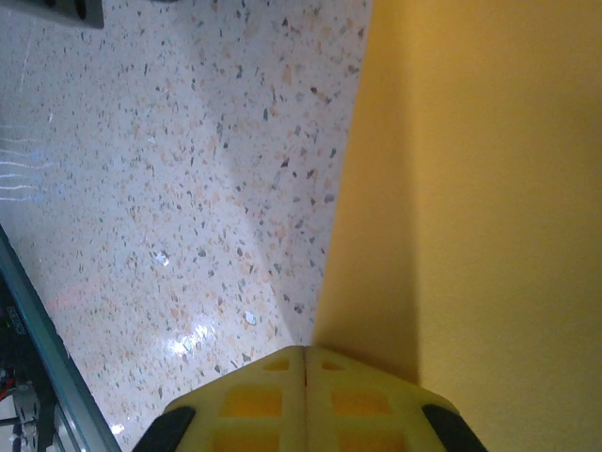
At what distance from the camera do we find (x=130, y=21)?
0.486ft

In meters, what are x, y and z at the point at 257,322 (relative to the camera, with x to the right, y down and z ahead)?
(-0.013, 0.027, 0.109)

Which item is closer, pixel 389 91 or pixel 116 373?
pixel 389 91

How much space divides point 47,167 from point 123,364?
0.487ft

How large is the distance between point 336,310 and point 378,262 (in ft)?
0.06

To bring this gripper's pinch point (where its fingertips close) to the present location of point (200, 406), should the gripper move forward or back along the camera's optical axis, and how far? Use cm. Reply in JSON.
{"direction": "back", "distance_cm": 2.9}

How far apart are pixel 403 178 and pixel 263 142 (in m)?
0.04

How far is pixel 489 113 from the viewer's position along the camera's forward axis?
0.206 ft

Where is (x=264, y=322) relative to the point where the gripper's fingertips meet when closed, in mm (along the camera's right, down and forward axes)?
(-12, -8, 14)

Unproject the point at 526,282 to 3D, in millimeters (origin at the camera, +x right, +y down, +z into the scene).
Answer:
(38, 9, 62)

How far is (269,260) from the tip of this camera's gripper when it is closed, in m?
0.03

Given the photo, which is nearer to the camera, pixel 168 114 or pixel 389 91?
pixel 389 91

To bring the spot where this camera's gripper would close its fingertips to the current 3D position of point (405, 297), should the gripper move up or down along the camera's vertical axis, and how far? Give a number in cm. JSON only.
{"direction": "up", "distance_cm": 2.1}

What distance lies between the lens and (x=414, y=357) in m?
0.08

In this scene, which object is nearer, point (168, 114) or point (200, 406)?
point (200, 406)

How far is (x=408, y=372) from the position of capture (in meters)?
0.08

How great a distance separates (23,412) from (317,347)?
1.143 ft

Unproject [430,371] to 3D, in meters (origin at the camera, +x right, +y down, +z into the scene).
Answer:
(0.026, 0.029, 0.074)

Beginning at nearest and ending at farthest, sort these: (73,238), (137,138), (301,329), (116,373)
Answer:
(301,329) < (137,138) < (116,373) < (73,238)

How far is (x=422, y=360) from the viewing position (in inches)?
2.95

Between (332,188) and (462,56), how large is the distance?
0.122 feet

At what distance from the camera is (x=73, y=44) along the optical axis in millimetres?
192

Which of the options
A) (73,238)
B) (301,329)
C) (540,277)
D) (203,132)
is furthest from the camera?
(73,238)

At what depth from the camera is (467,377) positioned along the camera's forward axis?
0.07 m

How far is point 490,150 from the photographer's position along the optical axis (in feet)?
0.21

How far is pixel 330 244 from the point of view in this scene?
0.289 ft

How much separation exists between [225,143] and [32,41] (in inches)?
8.81
